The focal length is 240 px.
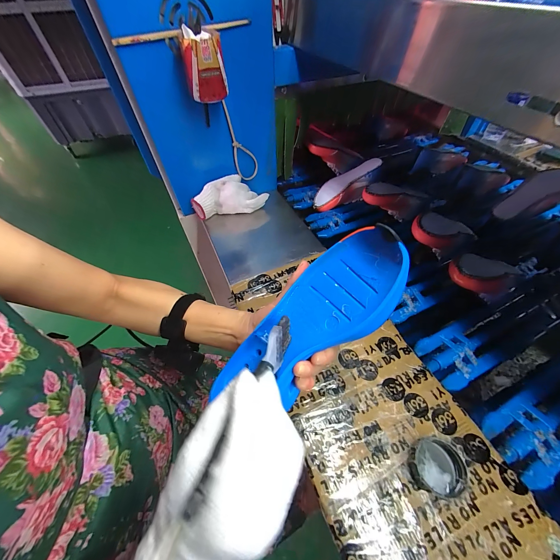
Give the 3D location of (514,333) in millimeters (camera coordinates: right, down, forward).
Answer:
(450, 103, 462)

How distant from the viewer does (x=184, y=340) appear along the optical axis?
1.130 feet

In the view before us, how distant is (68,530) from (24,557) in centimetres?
8.1

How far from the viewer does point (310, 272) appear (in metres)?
0.277

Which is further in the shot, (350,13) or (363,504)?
(350,13)

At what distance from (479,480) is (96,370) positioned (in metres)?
0.513

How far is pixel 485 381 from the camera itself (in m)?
0.897

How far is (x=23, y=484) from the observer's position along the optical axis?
0.521 feet

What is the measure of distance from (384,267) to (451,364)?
0.336m

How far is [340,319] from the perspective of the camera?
0.788ft

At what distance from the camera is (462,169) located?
669 millimetres

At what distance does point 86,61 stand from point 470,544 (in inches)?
122.75

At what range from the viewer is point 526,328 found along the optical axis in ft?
1.547

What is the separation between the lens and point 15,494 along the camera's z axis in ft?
0.505

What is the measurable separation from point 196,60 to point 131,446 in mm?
564

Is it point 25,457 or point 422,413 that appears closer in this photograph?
point 25,457

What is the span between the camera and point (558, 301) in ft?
1.658

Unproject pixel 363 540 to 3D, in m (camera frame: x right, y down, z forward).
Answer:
(0.096, 0.298, 0.275)

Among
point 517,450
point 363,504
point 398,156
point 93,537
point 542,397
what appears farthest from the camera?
point 398,156

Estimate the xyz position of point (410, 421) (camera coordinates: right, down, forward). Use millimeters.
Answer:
(189, 204, 348)

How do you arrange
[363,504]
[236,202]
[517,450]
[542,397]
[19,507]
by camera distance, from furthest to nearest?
[236,202]
[542,397]
[517,450]
[363,504]
[19,507]

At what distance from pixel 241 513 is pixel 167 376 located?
32.8 centimetres

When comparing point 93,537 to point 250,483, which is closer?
point 250,483
